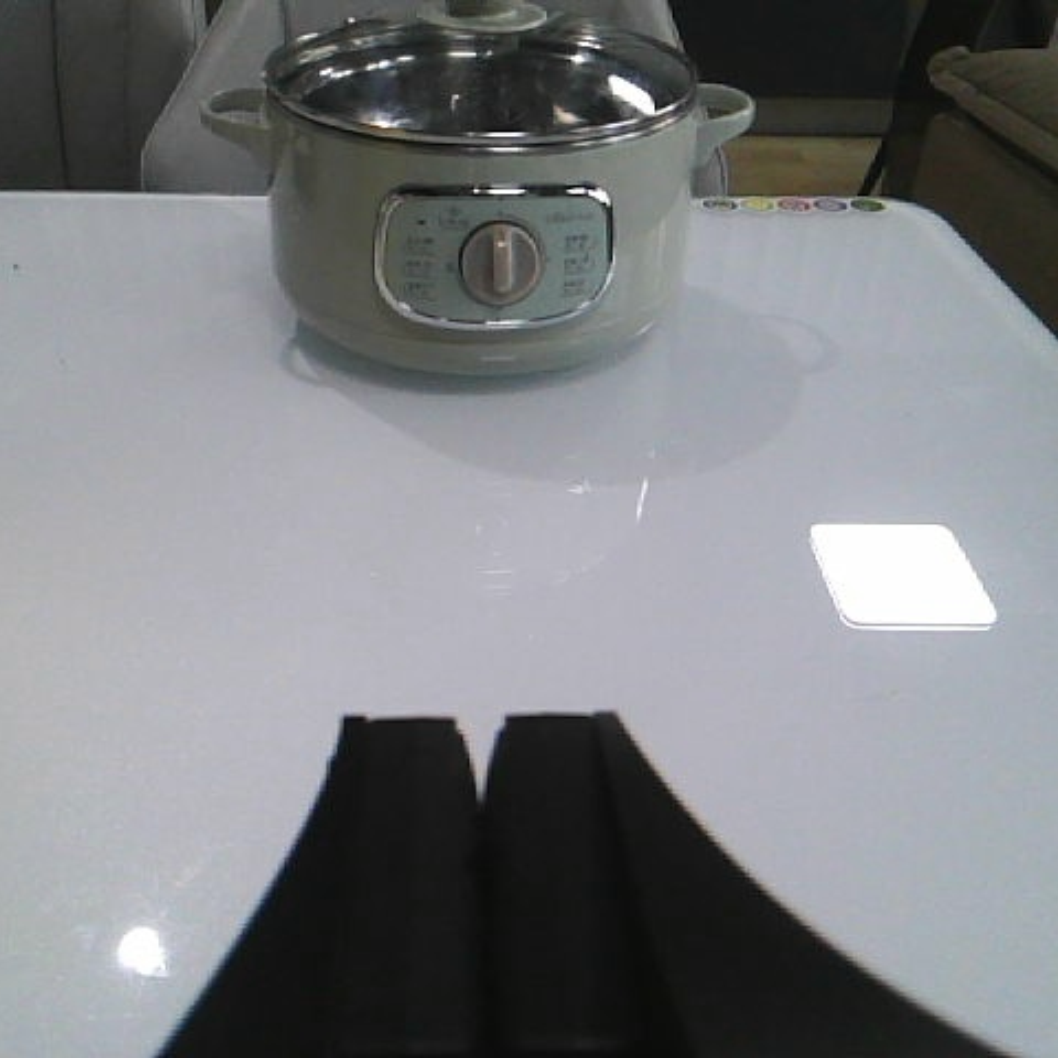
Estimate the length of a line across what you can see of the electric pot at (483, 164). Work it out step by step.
Real size: about 26.9 cm
Edges: (204, 120), (683, 240)
Size in pixels = sqrt((683 - 204)^2 + (240 - 120)^2) = 494 px
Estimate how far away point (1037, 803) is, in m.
0.38
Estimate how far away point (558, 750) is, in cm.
10.9
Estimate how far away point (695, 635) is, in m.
0.44
